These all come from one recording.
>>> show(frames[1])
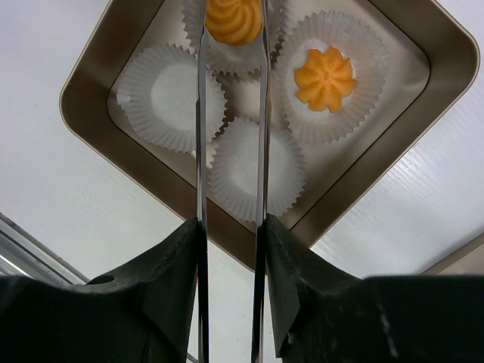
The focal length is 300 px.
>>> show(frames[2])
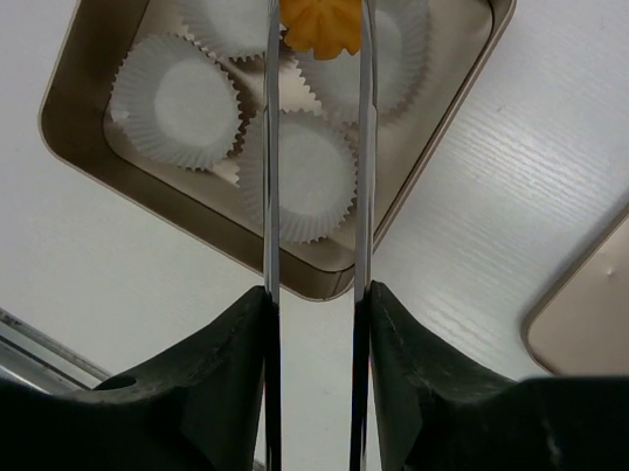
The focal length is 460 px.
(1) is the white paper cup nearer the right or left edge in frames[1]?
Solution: Right
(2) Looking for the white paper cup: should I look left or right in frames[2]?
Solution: Left
